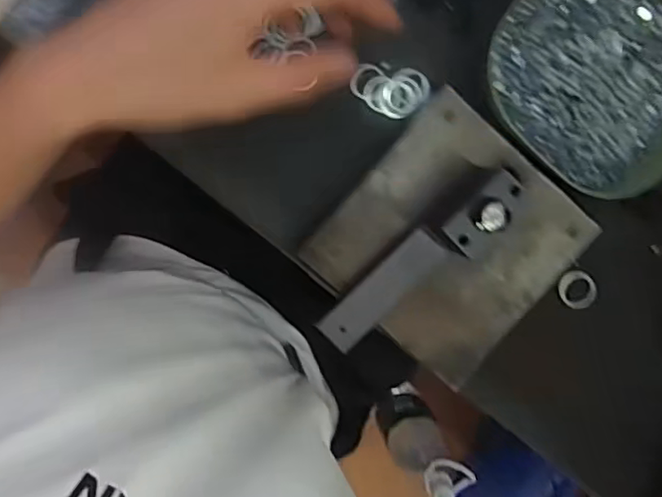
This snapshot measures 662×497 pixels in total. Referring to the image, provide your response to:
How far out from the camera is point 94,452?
0.903 feet

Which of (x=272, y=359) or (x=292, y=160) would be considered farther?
(x=272, y=359)

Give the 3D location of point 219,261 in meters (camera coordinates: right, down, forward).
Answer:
(-0.109, 0.013, 0.586)

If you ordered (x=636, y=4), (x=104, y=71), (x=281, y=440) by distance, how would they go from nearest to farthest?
(x=104, y=71) < (x=281, y=440) < (x=636, y=4)

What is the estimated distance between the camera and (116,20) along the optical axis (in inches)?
9.91

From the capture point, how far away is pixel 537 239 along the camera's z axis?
44.1 centimetres

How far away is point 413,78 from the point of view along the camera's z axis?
0.42 meters

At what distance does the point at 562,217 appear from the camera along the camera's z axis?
1.441ft

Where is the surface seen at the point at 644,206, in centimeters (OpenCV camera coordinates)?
(22.1, -3.2, 47.1)

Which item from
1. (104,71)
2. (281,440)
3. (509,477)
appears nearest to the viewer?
(104,71)

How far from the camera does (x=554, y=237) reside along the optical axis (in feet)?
1.46

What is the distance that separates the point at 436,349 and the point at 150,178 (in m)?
0.29

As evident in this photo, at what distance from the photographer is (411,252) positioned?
16.51 inches

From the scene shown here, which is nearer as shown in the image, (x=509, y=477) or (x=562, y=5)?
(x=562, y=5)

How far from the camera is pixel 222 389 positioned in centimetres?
38.6

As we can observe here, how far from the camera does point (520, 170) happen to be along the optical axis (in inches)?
16.79

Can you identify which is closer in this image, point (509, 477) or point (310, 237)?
point (310, 237)

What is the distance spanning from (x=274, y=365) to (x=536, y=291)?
0.635 ft

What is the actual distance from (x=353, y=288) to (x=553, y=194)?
15.0cm

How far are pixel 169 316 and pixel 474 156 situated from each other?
243 millimetres

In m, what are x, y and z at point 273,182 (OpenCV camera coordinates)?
(-0.040, -0.046, 0.411)

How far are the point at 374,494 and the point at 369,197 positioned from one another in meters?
0.81

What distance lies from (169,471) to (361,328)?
0.552 ft
